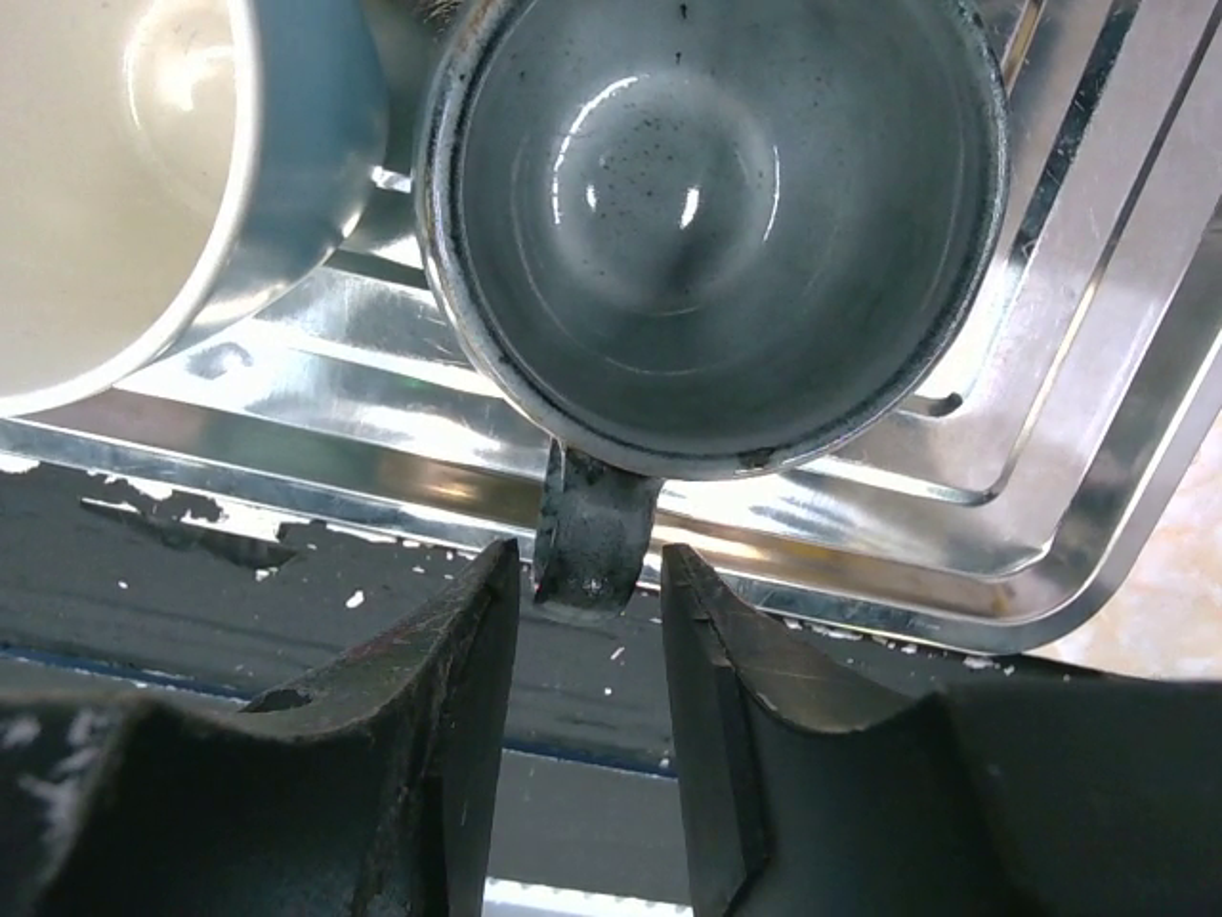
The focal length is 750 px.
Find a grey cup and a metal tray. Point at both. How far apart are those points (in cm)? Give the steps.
Grey cup: at (711, 218), depth ≈ 17.5 cm
Metal tray: at (986, 516), depth ≈ 21.6 cm
Offset in the image plane ≈ 11.2 cm
Depth offset = 21.6 - 17.5 = 4.1 cm
Straight-line distance = √(offset in the image plane² + depth offset²) = √(11.2² + 4.1²) = 11.9 cm
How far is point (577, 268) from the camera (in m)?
0.18
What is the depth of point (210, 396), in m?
0.19
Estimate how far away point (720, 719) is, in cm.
8.0
